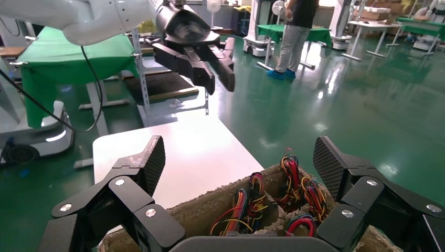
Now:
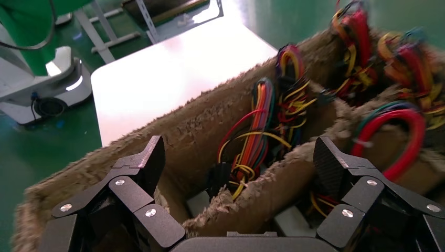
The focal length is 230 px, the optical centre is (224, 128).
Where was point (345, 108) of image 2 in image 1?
[283, 212]
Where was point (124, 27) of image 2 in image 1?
[115, 92]
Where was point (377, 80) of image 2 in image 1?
[301, 198]
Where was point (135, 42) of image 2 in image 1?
[122, 107]
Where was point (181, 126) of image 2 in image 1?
[194, 209]
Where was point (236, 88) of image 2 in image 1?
[227, 191]
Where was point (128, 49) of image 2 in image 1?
[115, 113]
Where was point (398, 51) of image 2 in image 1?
[307, 188]
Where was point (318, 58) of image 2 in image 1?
[272, 179]
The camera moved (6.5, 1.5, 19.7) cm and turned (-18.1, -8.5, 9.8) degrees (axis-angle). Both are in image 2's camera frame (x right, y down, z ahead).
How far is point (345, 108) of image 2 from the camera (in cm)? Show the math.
Match in image 1: (283, 212)
Lens distortion: small
Corrected for the turn = (283, 212) rotated by (18.1, 8.5, -9.8) degrees = (324, 124)
Shift in x = 324 - 345 = -21 px
Pixels from centre = 324 - 224 = 100 px
Depth = (focal length * move right - pixels from centre * move ahead) / shift = (230 * 6.5 - 100 * 19.7) / (-21) = (1495 - 1970) / (-21) = -475 / (-21) = 22.6 cm
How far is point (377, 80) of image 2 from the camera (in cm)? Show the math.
Match in image 1: (301, 198)
Lens distortion: small
Corrected for the turn = (301, 198) rotated by (18.1, 8.5, -9.8) degrees = (343, 108)
Shift in x = 343 - 377 = -34 px
Pixels from centre = 343 - 224 = 119 px
Depth = (focal length * move right - pixels from centre * move ahead) / shift = (230 * 6.5 - 119 * 19.7) / (-34) = (1495 - 2344.3) / (-34) = -849.3 / (-34) = 25.0 cm
